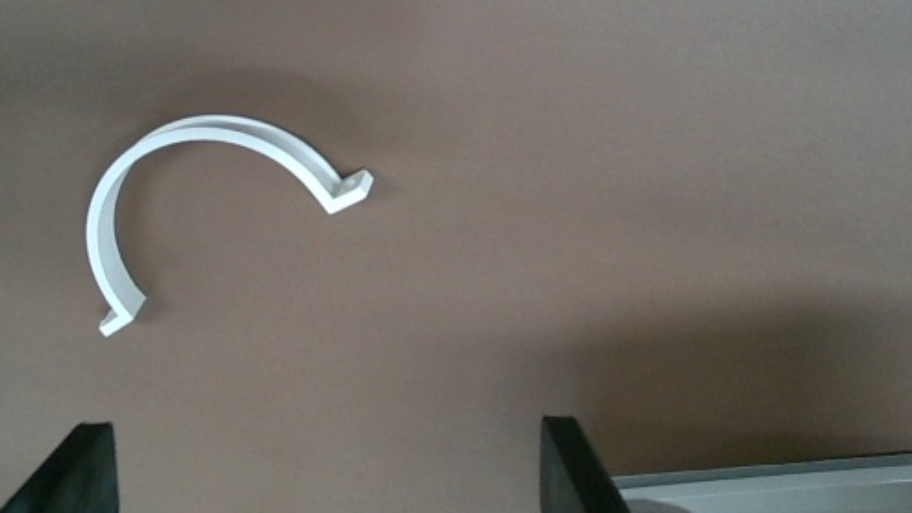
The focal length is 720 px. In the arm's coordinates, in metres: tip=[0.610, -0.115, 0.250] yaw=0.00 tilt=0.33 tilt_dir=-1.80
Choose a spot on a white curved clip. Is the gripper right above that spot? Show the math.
White curved clip: pixel (337, 191)
Where the gripper would land: (392, 91)
Gap right in the picture ≈ -0.031 m
Gap up in the picture ≈ -0.055 m
Picture right, in the arm's axes = (cos(yaw), sin(yaw)) = (cos(0.00), sin(0.00)) = (1.000, 0.000)
Picture up, in the arm's axes = (-sin(yaw), cos(yaw)) = (0.000, 1.000)
Move = gap right × picture right + gap up × picture up = -0.031 × (1.000, 0.000) + (-0.055) × (0.000, 1.000) = (-0.031, -0.055) m
Target = tip + move = (0.610, -0.115) + (-0.031, -0.055) = (0.579, -0.170) m
Distance to move = √((-0.031)² + (-0.055)²) = 0.063 m
Lined up (within 0.02 m)? 0.063 ≥ 0.02, so no
